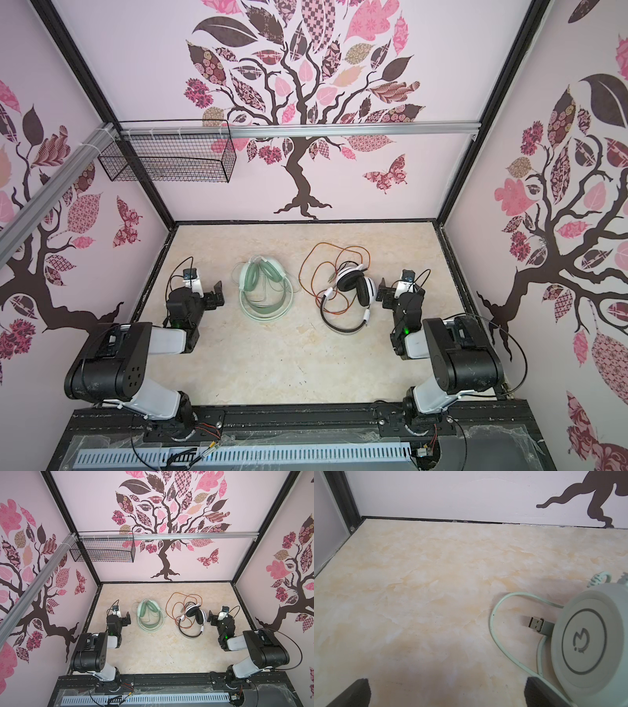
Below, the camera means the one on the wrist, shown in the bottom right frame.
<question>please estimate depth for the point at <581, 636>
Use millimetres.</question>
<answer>161 millimetres</answer>
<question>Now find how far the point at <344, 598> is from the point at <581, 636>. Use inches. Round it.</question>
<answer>11 inches</answer>
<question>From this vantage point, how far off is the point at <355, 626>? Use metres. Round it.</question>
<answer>0.19 metres</answer>
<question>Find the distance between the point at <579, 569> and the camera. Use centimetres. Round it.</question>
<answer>31 centimetres</answer>
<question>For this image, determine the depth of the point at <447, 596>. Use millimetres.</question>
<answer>240 millimetres</answer>
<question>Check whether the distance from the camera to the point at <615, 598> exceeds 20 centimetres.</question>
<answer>no</answer>
